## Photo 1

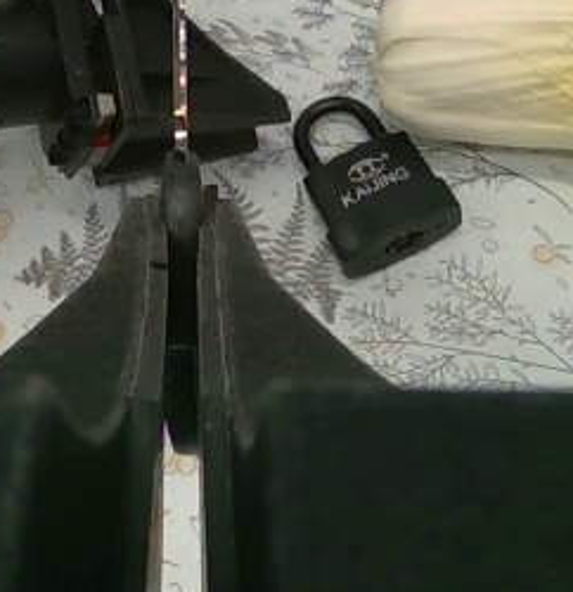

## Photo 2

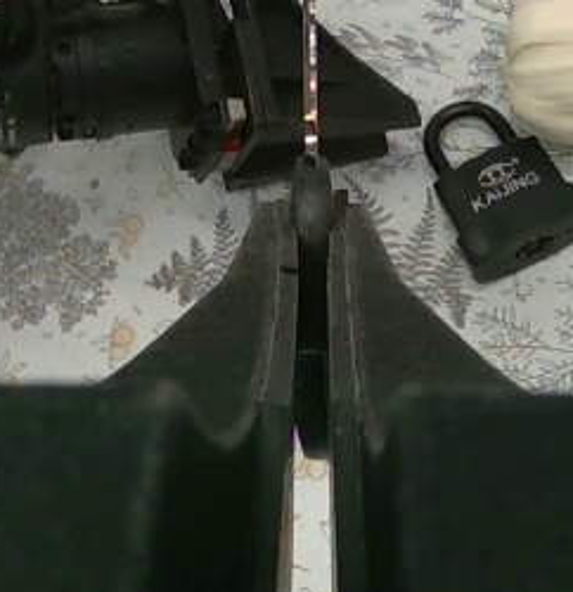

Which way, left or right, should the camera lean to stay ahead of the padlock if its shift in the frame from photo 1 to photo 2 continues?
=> Right
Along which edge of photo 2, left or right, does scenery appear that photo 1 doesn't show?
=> Left
